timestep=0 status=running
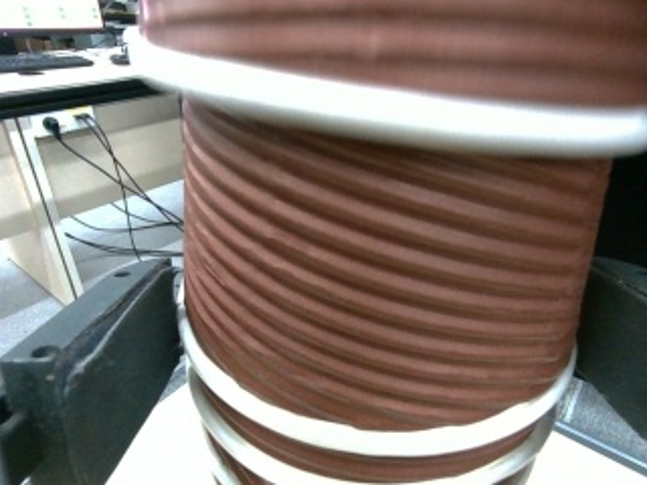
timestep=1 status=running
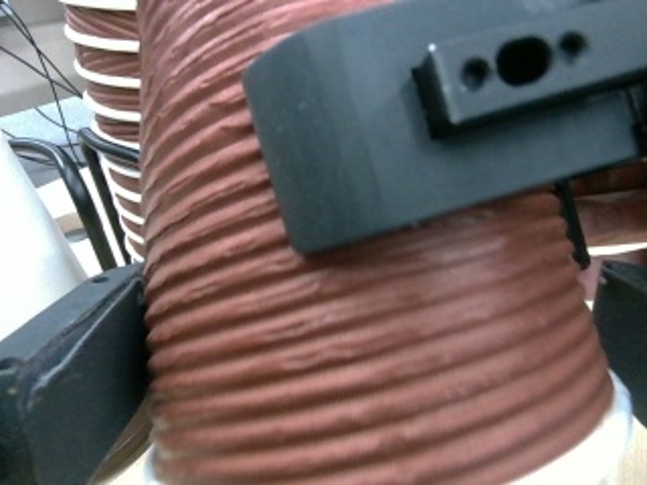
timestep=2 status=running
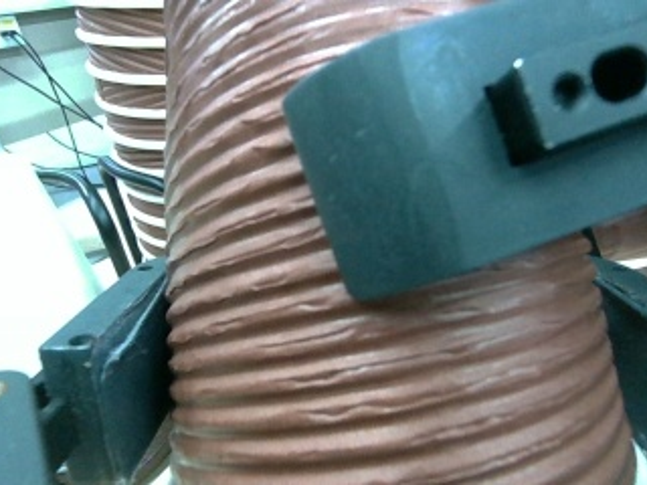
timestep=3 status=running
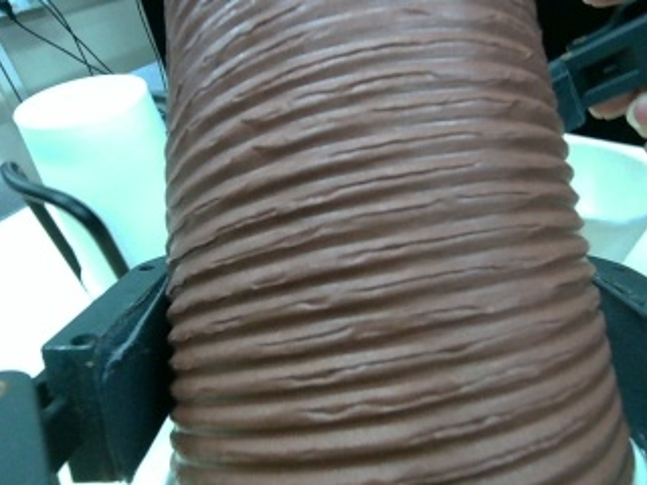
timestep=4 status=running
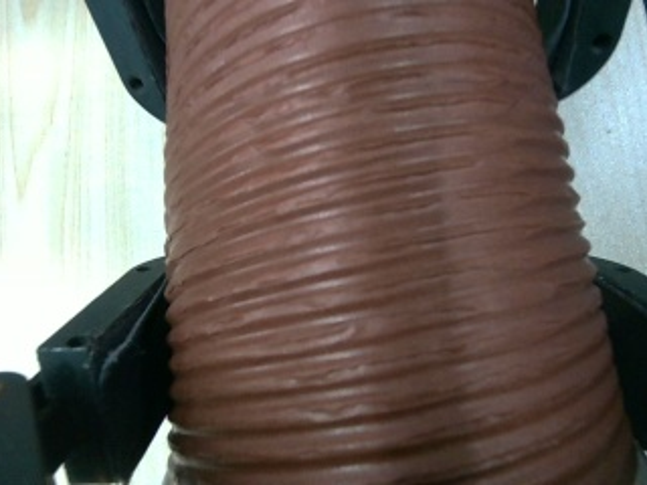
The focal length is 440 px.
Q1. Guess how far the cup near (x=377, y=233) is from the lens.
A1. 0.2ft

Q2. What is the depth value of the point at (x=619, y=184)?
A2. 0.5ft

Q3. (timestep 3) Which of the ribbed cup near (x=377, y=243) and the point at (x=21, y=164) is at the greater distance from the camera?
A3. the point at (x=21, y=164)

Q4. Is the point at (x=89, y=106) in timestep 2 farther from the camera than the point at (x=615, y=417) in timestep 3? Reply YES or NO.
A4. YES

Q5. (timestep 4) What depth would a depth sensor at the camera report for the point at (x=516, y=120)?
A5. 0.2ft

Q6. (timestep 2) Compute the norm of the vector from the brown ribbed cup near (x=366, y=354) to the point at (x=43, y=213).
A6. 0.5ft

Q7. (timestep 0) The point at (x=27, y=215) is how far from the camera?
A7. 4.3ft

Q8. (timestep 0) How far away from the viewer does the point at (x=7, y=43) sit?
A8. 4.9ft

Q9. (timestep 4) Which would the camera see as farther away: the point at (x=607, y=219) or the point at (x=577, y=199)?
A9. the point at (x=607, y=219)

